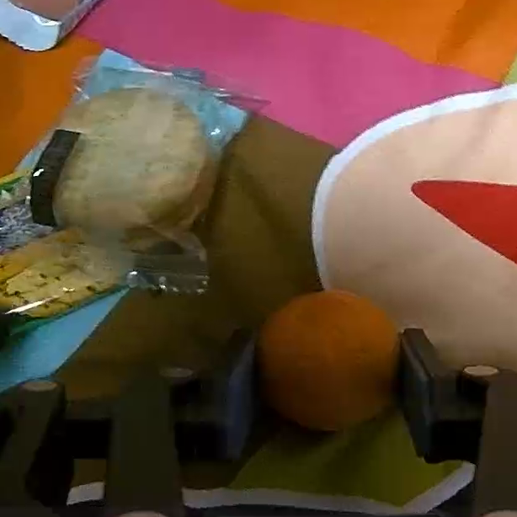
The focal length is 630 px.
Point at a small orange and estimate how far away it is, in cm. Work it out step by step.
Position in the image: (328, 354)
Opposite edges: (328, 290), (328, 431)
Size in pixels = 431 - 290 = 141 px
Real size ≈ 3.1 cm
Depth = focal length × real size / size in pixels = 630 × 3.1 / 141 = 13.9 cm
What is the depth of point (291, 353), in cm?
12.9
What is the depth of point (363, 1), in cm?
20.8
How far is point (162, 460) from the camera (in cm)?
7.0
